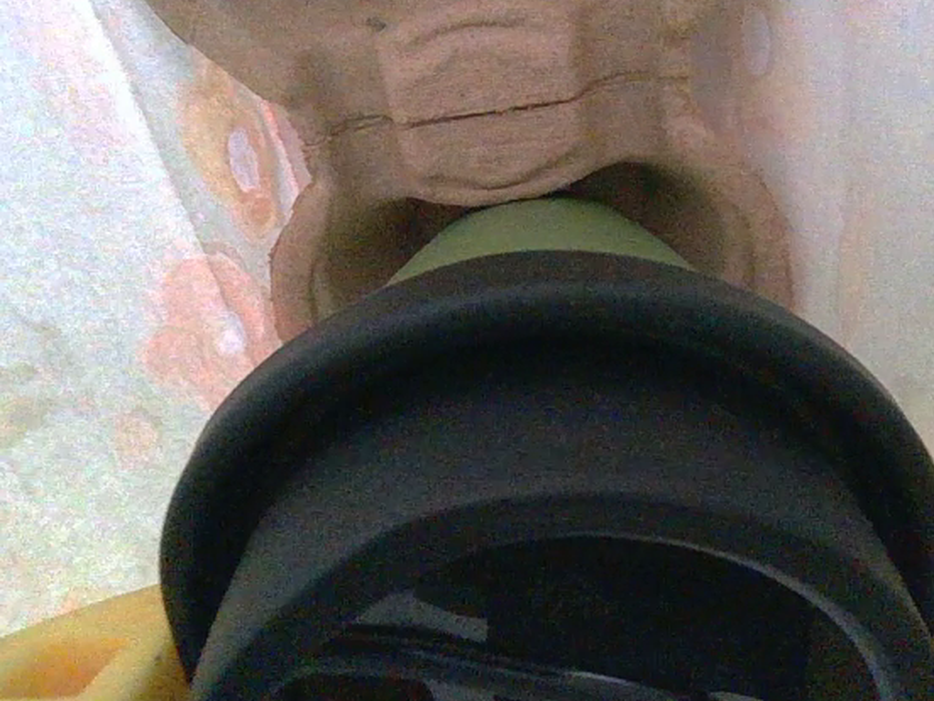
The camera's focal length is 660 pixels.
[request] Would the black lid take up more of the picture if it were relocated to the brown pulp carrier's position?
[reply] no
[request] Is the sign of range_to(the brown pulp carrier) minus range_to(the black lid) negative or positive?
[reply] positive
